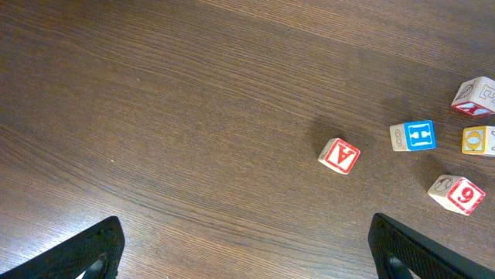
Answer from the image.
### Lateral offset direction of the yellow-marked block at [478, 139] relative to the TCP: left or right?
right

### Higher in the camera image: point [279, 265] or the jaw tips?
The jaw tips.

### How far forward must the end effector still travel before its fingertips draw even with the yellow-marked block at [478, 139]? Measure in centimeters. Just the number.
17.4

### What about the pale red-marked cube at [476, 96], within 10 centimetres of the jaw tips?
No.

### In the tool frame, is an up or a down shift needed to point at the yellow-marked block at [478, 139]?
down

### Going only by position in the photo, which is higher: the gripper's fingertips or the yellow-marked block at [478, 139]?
The yellow-marked block at [478, 139].

